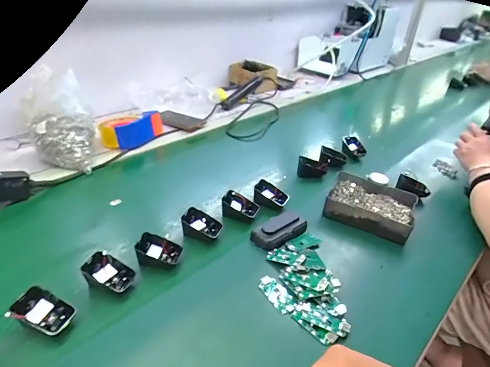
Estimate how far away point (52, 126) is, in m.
0.690
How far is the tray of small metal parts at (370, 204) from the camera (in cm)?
66.9
